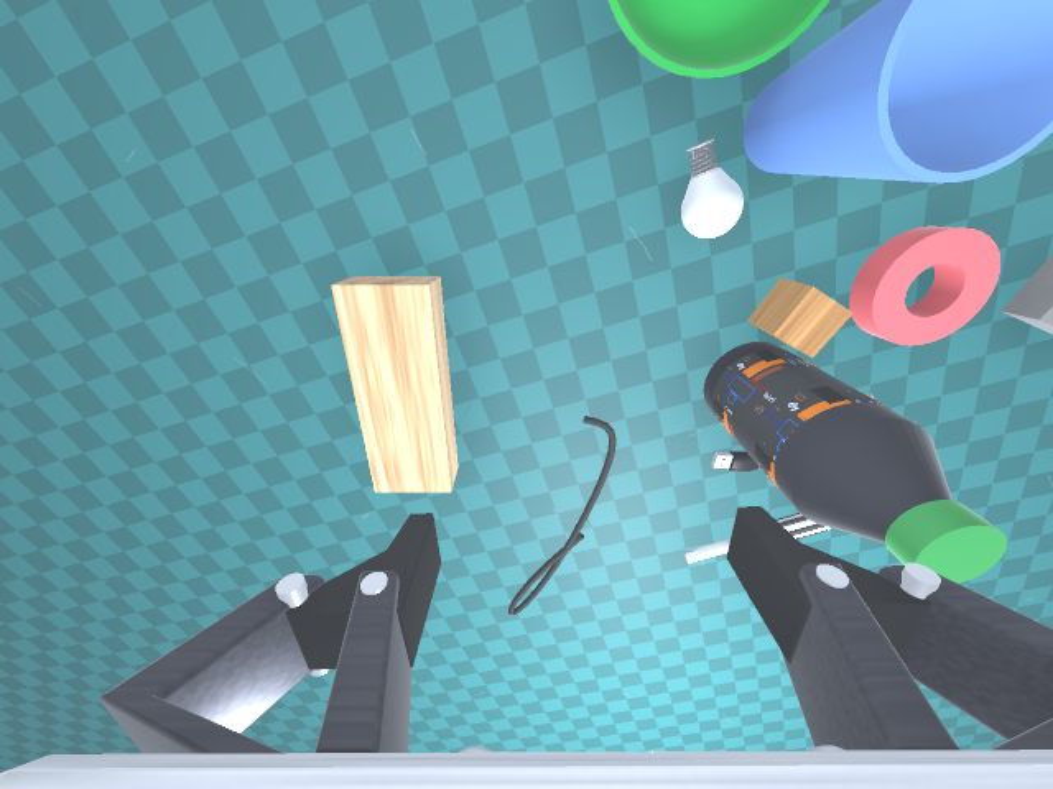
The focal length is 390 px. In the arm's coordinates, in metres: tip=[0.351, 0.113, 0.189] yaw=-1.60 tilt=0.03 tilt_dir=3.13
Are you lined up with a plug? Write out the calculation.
Plug: at (734, 461)
Going straight down, the gripper lands at: (549, 322)
Offset right in the picture ~ 0.137 m
Offset up in the picture ~ -0.107 m
Picture right, in the arm's axes = (cos(yaw), sin(yaw)) = (cos(-1.60), sin(-1.60)) = (-0.029, -1.000)
Picture up, in the arm's axes = (-sin(yaw), cos(yaw)) = (1.000, -0.029)
Move = offset right * picture right + offset up * picture up = 0.137 * (-0.029, -1.000) + (-0.107) * (1.000, -0.029) = (-0.111, -0.134) m
Target = tip + move = (0.351, 0.113) + (-0.111, -0.134) = (0.240, -0.021) m
Length of the move = sqrt((-0.111)**2 + (-0.134)**2) = 0.174 m
Lined up (within 0.02 m)? 0.174 >= 0.02, so no
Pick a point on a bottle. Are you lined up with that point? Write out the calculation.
Bottle: at (848, 461)
Going straight down, the gripper lands at: (549, 322)
Offset right in the picture ~ 0.122 m
Offset up in the picture ~ -0.031 m
Picture right, in the arm's axes = (cos(yaw), sin(yaw)) = (cos(-1.60), sin(-1.60)) = (-0.029, -1.000)
Picture up, in the arm's axes = (-sin(yaw), cos(yaw)) = (1.000, -0.029)
Move = offset right * picture right + offset up * picture up = 0.122 * (-0.029, -1.000) + (-0.031) * (1.000, -0.029) = (-0.035, -0.121) m
Target = tip + move = (0.351, 0.113) + (-0.035, -0.121) = (0.316, -0.008) m
Length of the move = sqrt((-0.035)**2 + (-0.121)**2) = 0.126 m
Lined up (within 0.02 m)? 0.126 >= 0.02, so no
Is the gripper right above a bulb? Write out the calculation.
Bulb: at (709, 196)
Going straight down, the gripper lands at: (549, 322)
Offset right in the picture ~ 0.082 m
Offset up in the picture ~ 0.071 m
Picture right, in the arm's axes = (cos(yaw), sin(yaw)) = (cos(-1.60), sin(-1.60)) = (-0.029, -1.000)
Picture up, in the arm's axes = (-sin(yaw), cos(yaw)) = (1.000, -0.029)
Move = offset right * picture right + offset up * picture up = 0.082 * (-0.029, -1.000) + 0.071 * (1.000, -0.029) = (0.069, -0.084) m
Target = tip + move = (0.351, 0.113) + (0.069, -0.084) = (0.420, 0.029) m
Length of the move = sqrt(0.069**2 + (-0.084)**2) = 0.109 m
Lined up (within 0.02 m)? 0.109 >= 0.02, so no
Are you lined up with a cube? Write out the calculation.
Cube: at (800, 316)
Going straight down, the gripper lands at: (549, 322)
Offset right in the picture ~ 0.143 m
Offset up in the picture ~ 0.008 m
Picture right, in the arm's axes = (cos(yaw), sin(yaw)) = (cos(-1.60), sin(-1.60)) = (-0.029, -1.000)
Picture up, in the arm's axes = (-sin(yaw), cos(yaw)) = (1.000, -0.029)
Move = offset right * picture right + offset up * picture up = 0.143 * (-0.029, -1.000) + 0.008 * (1.000, -0.029) = (0.004, -0.143) m
Target = tip + move = (0.351, 0.113) + (0.004, -0.143) = (0.355, -0.030) m
Length of the move = sqrt(0.004**2 + (-0.143)**2) = 0.143 m
Lined up (within 0.02 m)? 0.143 >= 0.02, so no
